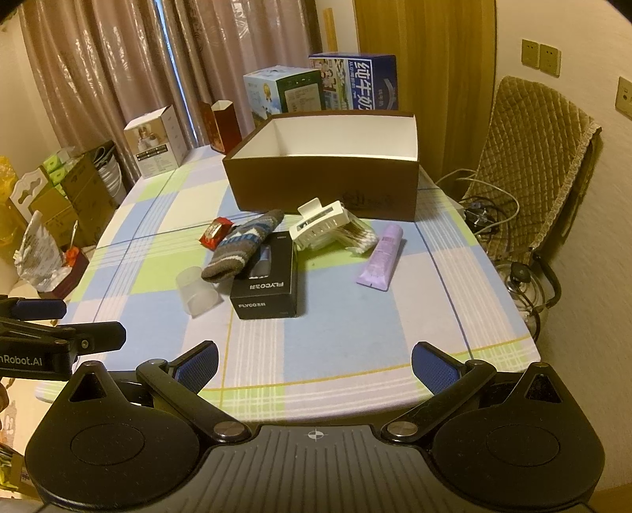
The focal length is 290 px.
Input: Which is farther away in this picture, pixel (405,330) or pixel (345,136)?
Output: pixel (345,136)
Input: What's the camera depth reading for pixel (367,356)? In inches, please. Roughly is fine. Digits only.
Output: 13
Input: Measure pixel (291,318) to pixel (405,330), straight line. In inches, please. Roughly is fine. Digits only.
Output: 6
